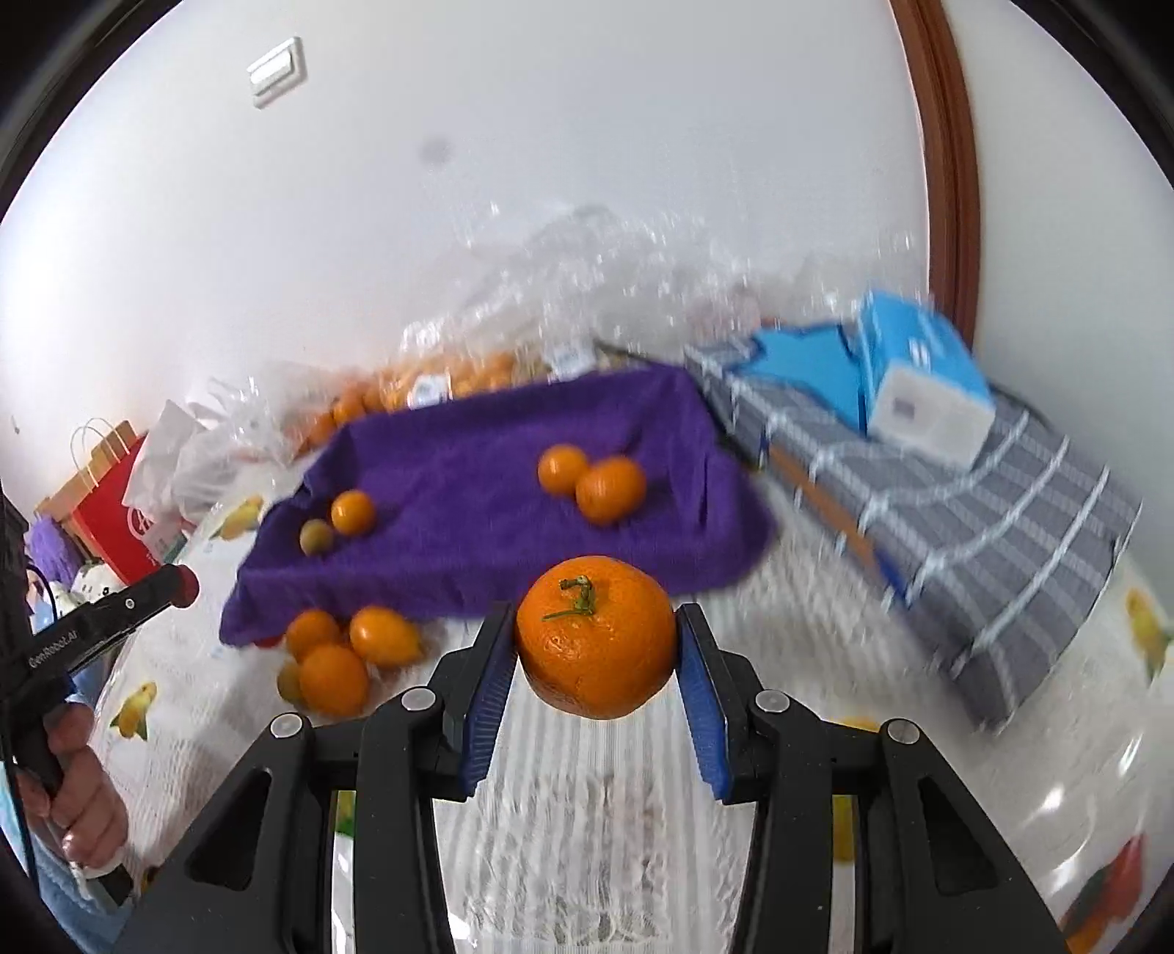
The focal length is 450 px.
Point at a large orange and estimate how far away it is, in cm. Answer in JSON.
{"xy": [596, 635], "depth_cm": 9.8}
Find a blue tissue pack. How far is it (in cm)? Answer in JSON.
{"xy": [921, 382], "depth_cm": 21.4}
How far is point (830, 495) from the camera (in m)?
0.214
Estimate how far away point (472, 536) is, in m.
0.282
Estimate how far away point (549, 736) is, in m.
0.177
